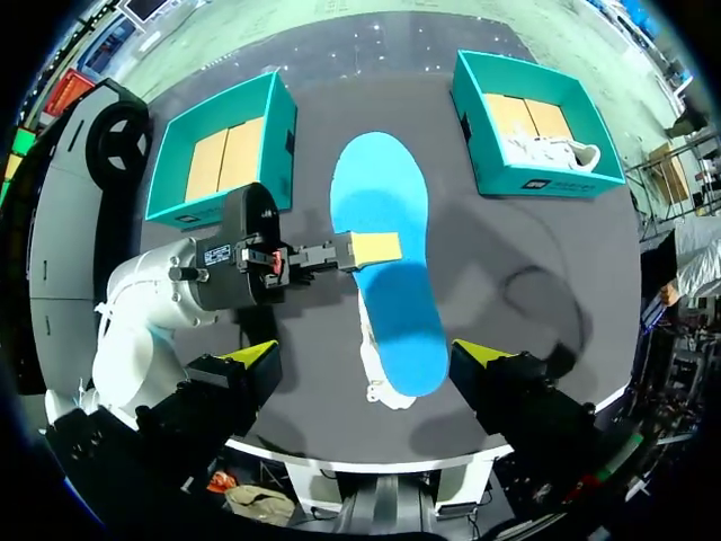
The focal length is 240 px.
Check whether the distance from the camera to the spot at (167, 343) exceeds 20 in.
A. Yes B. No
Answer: B
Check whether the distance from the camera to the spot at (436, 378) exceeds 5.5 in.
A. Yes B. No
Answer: A
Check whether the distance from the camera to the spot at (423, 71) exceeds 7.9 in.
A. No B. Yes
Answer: B
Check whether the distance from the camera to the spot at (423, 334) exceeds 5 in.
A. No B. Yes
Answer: B
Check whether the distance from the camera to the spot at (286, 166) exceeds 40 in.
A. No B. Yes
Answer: A
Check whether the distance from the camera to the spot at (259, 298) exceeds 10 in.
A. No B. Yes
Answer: A
